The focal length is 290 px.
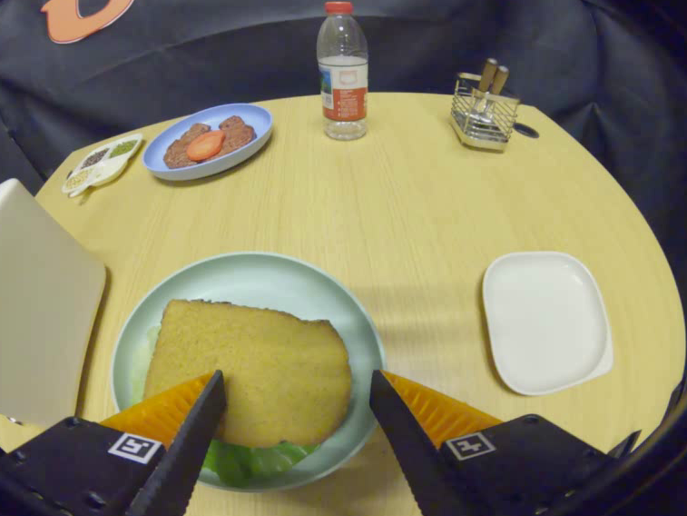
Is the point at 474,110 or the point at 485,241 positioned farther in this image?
the point at 474,110

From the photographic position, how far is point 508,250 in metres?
0.260

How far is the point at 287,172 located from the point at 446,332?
0.871ft

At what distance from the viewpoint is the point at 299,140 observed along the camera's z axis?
0.383 m

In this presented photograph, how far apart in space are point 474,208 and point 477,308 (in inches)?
5.31

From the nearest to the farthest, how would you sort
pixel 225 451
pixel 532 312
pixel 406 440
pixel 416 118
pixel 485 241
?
pixel 406 440, pixel 225 451, pixel 532 312, pixel 485 241, pixel 416 118

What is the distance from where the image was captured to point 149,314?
0.626 feet

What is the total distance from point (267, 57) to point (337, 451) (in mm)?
736

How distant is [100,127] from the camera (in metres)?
0.488

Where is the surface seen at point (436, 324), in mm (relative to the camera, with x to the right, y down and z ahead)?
(74, 59, 213)

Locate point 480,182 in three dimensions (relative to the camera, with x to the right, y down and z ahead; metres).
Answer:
(0.173, -0.105, 0.323)

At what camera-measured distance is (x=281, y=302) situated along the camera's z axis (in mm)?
216

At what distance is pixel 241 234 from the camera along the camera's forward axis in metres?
0.270

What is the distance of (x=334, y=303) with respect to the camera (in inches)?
8.28

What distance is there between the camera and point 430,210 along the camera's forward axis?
293mm

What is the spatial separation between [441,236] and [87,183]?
0.522 metres

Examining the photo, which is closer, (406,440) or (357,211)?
(406,440)

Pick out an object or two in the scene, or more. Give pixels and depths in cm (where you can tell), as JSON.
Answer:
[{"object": "small divided dish", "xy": [102, 163], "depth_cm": 35.5}, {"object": "white square tray", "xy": [546, 319]}, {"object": "round wooden table", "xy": [401, 201], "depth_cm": 30.1}, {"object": "water bottle", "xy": [343, 74]}, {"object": "cream toaster", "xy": [15, 310]}, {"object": "pale green plate", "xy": [256, 278], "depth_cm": 22.6}]
